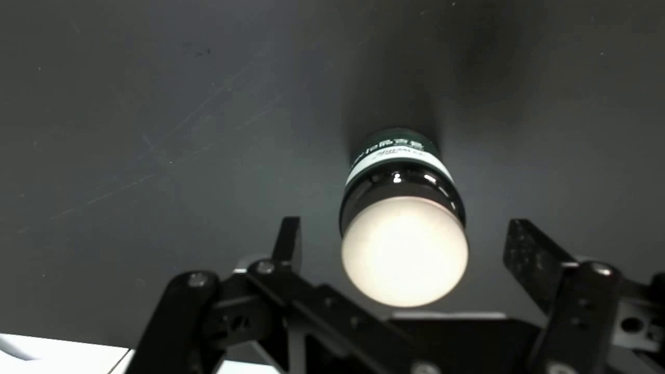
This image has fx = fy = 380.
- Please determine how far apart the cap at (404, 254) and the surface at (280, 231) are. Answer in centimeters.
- 5.3 cm
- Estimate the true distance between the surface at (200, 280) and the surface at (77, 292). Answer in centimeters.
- 32.4 cm
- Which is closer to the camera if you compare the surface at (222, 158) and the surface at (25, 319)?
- The surface at (222, 158)
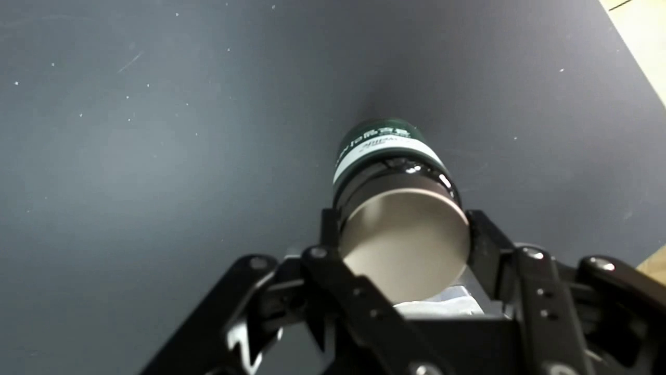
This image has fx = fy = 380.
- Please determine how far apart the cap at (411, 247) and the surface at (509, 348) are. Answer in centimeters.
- 6.8 cm
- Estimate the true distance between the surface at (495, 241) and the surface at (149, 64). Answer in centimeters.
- 27.3 cm
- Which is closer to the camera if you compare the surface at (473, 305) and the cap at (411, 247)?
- The cap at (411, 247)
